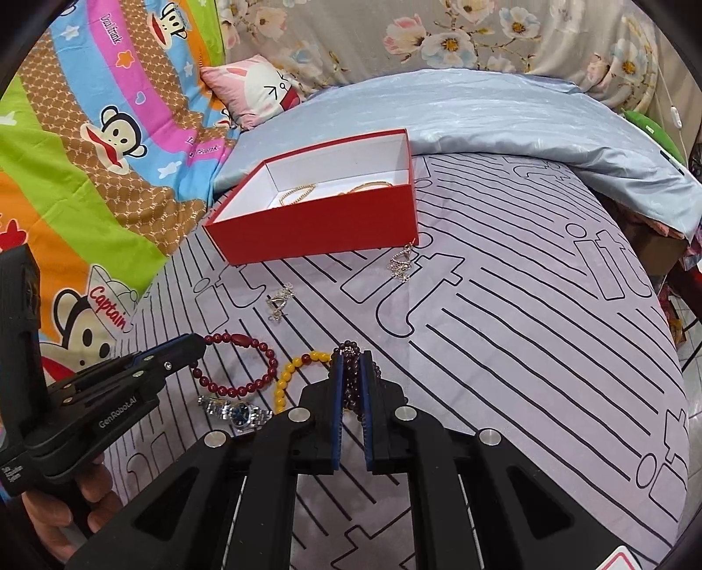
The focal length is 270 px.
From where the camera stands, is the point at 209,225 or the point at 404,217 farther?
the point at 209,225

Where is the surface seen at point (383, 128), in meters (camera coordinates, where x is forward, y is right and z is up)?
(0.430, 0.057, 0.306)

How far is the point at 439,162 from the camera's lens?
0.355m

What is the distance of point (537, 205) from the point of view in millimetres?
246

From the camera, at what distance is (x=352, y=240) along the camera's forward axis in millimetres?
260

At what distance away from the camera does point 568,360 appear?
0.464 feet

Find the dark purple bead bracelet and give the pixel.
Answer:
[349,381]

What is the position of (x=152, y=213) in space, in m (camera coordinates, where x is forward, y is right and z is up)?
(0.429, -0.411, 0.168)

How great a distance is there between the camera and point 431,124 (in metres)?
0.393

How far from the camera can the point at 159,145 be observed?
0.494 meters

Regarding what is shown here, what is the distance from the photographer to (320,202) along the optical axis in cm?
22.8

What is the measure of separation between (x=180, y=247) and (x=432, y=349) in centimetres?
43.7

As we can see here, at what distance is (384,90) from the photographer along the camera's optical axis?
73.5 cm

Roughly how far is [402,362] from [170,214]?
0.557m

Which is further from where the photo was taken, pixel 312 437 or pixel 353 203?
pixel 353 203

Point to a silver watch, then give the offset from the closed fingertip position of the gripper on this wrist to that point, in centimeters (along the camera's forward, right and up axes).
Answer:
(234,412), offset (5.1, -9.1, -5.4)

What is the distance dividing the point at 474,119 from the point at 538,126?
13.0 cm

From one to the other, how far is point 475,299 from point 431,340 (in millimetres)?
51

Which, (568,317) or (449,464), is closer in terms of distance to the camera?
(449,464)
